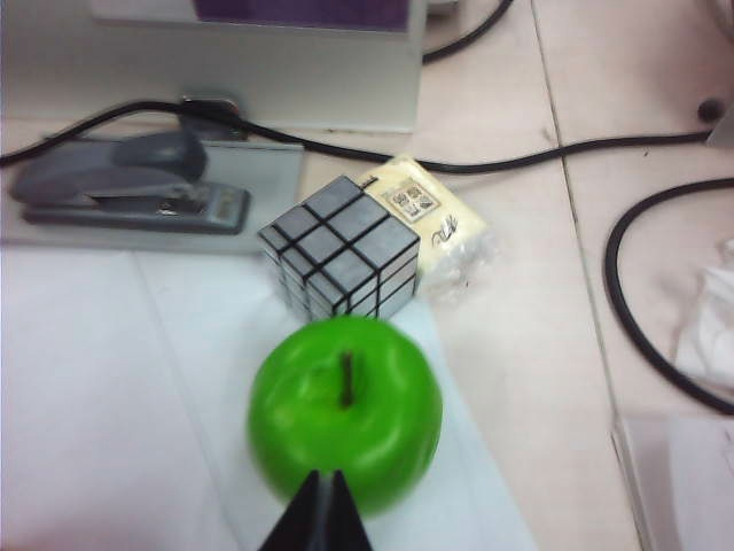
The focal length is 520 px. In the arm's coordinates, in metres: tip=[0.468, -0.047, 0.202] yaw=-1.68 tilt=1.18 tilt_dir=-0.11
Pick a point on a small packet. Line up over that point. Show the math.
Small packet: at (442, 230)
Going straight down, the gripper lands: below the image
Offset right in the image ≈ 0.042 m
Offset up in the image ≈ 0.164 m
Image right, in the arm's axes = (cos(yaw), sin(yaw)) = (cos(-1.68), sin(-1.68)) = (-0.109, -0.994)
Image up, in the arm's axes = (-sin(yaw), cos(yaw)) = (0.994, -0.109)
Move = offset right · image right + offset up · image up = 0.042 · (-0.109, -0.994) + 0.164 · (0.994, -0.109) = (0.158, -0.060) m
Target = tip + move = (0.468, -0.047) + (0.158, -0.060) = (0.626, -0.107) m
Length of the move = √(0.158² + (-0.060)²) = 0.169 m
Lined up before moving (within 0.02 m)? 0.169 ≥ 0.02, so no
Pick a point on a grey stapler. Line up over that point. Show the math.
Grey stapler: at (132, 185)
Going straight down, the gripper lands: below the image
Offset right in the image ≈ -0.131 m
Offset up in the image ≈ 0.183 m
Image right, in the arm's axes = (cos(yaw), sin(yaw)) = (cos(-1.68), sin(-1.68)) = (-0.109, -0.994)
Image up, in the arm's axes = (-sin(yaw), cos(yaw)) = (0.994, -0.109)
Move = offset right · image right + offset up · image up = -0.131 · (-0.109, -0.994) + 0.183 · (0.994, -0.109) = (0.196, 0.110) m
Target = tip + move = (0.468, -0.047) + (0.196, 0.110) = (0.664, 0.063) m
Length of the move = √(0.196² + 0.110²) = 0.225 m
Lined up before moving (within 0.02 m)? 0.225 ≥ 0.02, so no
